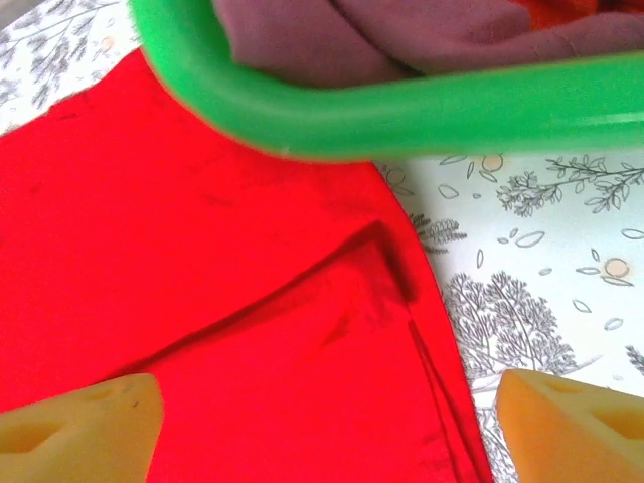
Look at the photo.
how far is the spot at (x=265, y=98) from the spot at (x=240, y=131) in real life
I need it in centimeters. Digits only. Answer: 1.0
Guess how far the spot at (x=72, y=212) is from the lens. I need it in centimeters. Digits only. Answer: 23.9
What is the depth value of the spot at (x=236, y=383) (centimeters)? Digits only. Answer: 19.8
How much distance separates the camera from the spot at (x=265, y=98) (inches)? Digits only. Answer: 3.7
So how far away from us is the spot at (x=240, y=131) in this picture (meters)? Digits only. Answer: 0.096
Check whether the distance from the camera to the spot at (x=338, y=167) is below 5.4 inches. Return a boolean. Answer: False
